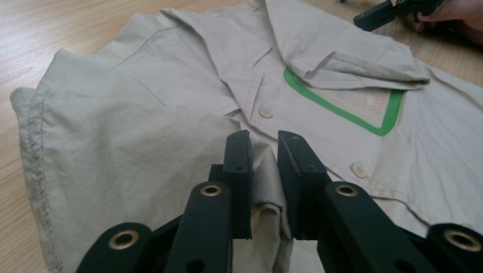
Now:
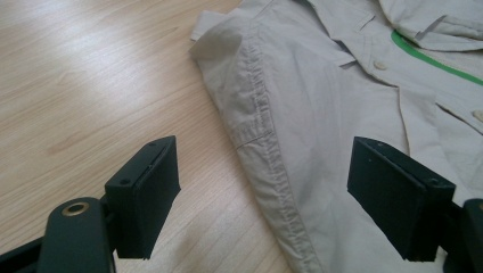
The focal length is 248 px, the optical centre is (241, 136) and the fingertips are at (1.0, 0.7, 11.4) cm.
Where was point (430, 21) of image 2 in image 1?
[320, 57]
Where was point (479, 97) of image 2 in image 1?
[360, 144]
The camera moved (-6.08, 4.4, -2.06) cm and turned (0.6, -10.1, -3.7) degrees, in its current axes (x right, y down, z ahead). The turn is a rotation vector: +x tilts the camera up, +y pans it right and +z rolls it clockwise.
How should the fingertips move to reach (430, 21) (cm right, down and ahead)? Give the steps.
Same point in image 1: (320, 57)
Lens distortion: small
With the camera's turn undone = (320, 57) rotated by (-0.6, 10.1, 3.7) degrees = (377, 61)
Disparity in x = 377 - 430 = -53 px
Pixels from centre = 377 - 241 = 136 px
Depth = (focal length * move right - pixels from centre * move ahead) / disparity = (248 * (-6.08) - 136 * (-2.06)) / (-53) = (-1507.84 - (-280.16)) / (-53) = -1227.68 / (-53) = 23.2 cm
Right of the camera ≈ 17.8 cm
Down from the camera ≈ -11.0 cm
From the fingertips = (right, down, depth) - fingertips = (17.8, -11.0, 23.2) - (1.0, 0.7, 11.4) = (16.8, -11.7, 11.8) cm
Would the fingertips close on that exact spot? no
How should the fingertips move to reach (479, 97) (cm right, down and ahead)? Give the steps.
Same point in image 1: (360, 144)
Lens distortion: small
With the camera's turn undone = (360, 144) rotated by (-0.6, 10.1, 3.7) degrees = (419, 158)
Disparity in y = 158 - 97 = 61 px
Pixels from centre = 158 - 136 = 22 px
Depth = (focal length * move down - pixels from centre * move ahead) / disparity = (248 * 4.4 - 22 * (-2.06)) / 61 = (1091.2 - (-45.32)) / 61 = 1136.52 / 61 = 18.6 cm
Right of the camera ≈ 18.0 cm
Down from the camera ≈ -3.0 cm
From the fingertips = (right, down, depth) - fingertips = (18.0, -3.0, 18.6) - (1.0, 0.7, 11.4) = (17.0, -3.7, 7.2) cm
Would the fingertips close on that exact spot? no
